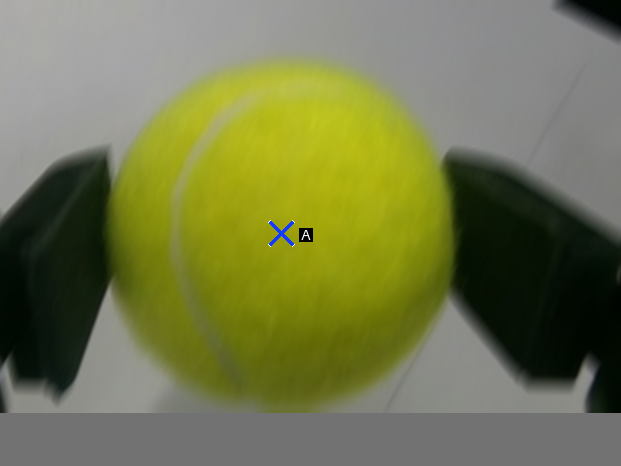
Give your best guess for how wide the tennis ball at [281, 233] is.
6.7 centimetres
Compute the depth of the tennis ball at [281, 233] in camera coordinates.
8.2 centimetres
